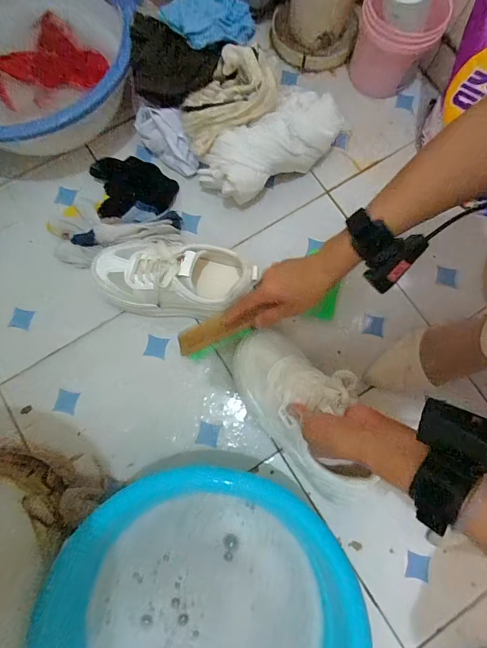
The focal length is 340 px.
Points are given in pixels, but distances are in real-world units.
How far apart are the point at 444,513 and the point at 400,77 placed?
685 millimetres

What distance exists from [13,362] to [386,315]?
56.9 cm

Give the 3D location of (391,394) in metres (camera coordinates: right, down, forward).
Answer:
(0.217, 0.103, 0.498)

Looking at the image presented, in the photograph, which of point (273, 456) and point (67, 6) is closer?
point (273, 456)

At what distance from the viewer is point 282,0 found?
66.3 centimetres

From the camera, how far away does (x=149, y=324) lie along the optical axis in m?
0.52

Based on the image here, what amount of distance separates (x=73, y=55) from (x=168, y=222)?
1.136 feet

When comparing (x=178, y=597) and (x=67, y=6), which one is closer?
(x=178, y=597)

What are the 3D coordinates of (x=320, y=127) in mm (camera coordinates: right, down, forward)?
(114, -292, 505)

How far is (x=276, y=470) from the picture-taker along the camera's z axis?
0.48m

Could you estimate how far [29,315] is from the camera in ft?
1.71

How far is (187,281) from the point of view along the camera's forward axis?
41.5cm

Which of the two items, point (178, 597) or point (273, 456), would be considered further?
point (273, 456)

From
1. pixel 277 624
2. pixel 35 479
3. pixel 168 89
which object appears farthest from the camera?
pixel 168 89

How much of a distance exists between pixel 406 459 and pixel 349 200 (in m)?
0.43

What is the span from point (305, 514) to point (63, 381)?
1.238 feet

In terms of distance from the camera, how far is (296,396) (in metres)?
0.40

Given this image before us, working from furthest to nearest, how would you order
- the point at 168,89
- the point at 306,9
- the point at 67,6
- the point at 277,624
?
the point at 306,9
the point at 67,6
the point at 168,89
the point at 277,624

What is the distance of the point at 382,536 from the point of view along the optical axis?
0.47 m

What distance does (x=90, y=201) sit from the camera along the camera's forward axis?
0.54m

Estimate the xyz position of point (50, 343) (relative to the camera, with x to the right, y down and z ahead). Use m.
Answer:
(-0.292, 0.030, 0.514)

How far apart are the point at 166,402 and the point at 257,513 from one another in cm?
19.8

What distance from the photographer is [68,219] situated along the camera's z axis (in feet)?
1.73
